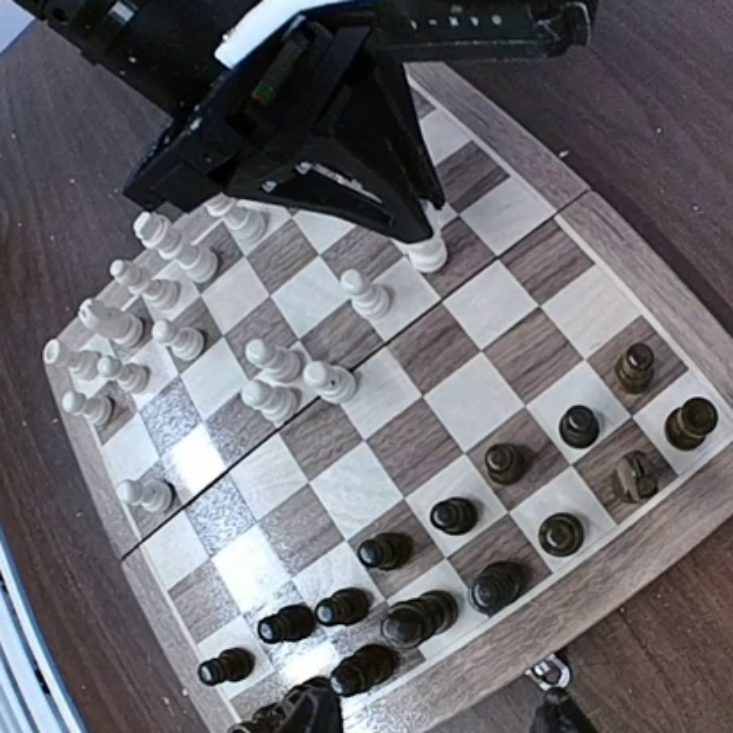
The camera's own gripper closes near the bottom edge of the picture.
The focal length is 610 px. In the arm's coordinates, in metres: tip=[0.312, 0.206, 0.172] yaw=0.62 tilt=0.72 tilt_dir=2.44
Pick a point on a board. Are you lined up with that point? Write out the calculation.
Board: pixel (506, 338)
Where the gripper would land if lowered vertically: (513, 627)
Offset right in the image ≈ 0.003 m
Offset up in the image ≈ 0.116 m
Image right, in the arm's axes = (cos(yaw), sin(yaw)) = (cos(0.62), sin(0.62)) = (0.814, 0.581)
Image up, in the arm's axes = (-sin(yaw), cos(yaw)) = (-0.581, 0.814)
Move = offset right × image right + offset up × image up = 0.003 × (0.814, 0.581) + 0.116 × (-0.581, 0.814) = (-0.065, 0.096) m
Target = tip + move = (0.312, 0.206) + (-0.065, 0.096) = (0.247, 0.302) m
Distance to move = √((-0.065)² + 0.096²) = 0.116 m
Lined up (within 0.02 m)? 0.116 ≥ 0.02, so no
